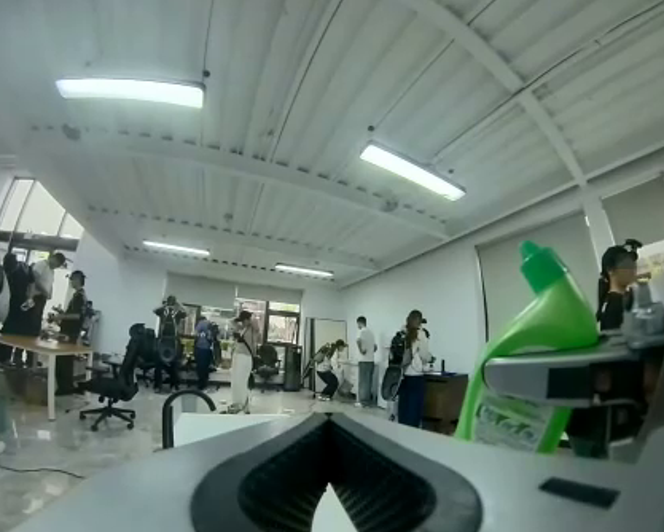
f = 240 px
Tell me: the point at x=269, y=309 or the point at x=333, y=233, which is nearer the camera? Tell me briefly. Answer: I'd say the point at x=333, y=233.
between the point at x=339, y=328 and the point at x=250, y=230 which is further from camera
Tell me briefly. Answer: The point at x=339, y=328 is farther.
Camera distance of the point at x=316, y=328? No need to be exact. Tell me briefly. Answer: Maybe 5.1 m.
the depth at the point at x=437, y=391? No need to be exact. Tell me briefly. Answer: Somewhere near 2.7 m.
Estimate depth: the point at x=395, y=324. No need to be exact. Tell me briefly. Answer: 4.4 m or so.
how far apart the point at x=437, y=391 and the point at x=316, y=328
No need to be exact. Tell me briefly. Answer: That's roughly 3.0 m.
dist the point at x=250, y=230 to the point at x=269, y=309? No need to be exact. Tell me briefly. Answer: Straight line: 1.9 m.
